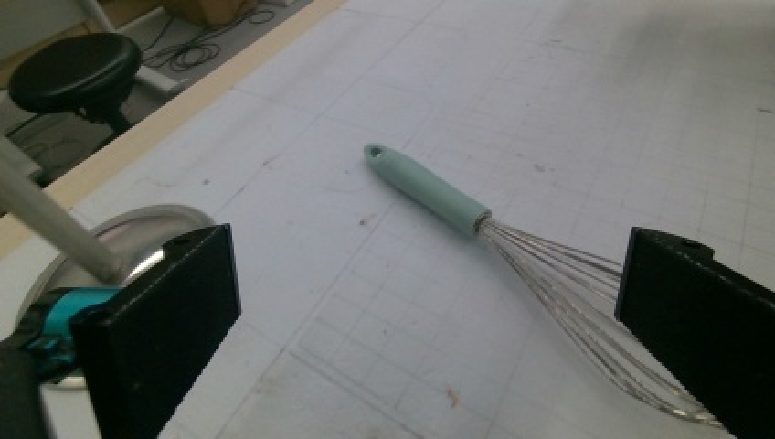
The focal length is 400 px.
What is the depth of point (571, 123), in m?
0.345
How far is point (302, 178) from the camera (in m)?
0.338
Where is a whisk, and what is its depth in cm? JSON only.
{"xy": [571, 278], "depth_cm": 25.2}
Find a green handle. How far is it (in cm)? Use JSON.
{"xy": [463, 213], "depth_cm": 26.8}
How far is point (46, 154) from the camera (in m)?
1.541
